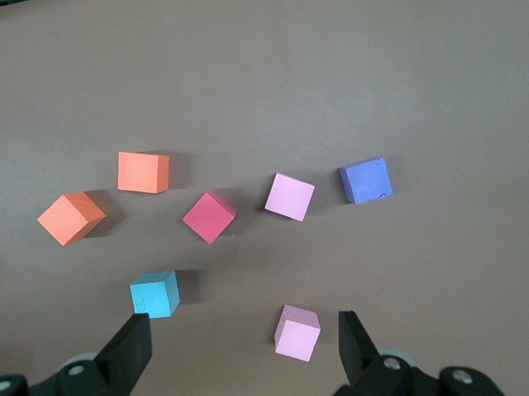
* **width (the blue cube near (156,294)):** 7 centimeters.
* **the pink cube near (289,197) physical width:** 6 centimeters.
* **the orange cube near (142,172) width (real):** 8 centimeters.
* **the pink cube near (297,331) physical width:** 7 centimeters.
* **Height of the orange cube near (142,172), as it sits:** 6 centimeters.
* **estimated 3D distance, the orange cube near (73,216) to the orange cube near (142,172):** 14 centimeters.
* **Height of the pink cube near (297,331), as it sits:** 6 centimeters.
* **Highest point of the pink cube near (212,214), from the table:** 6 centimeters.
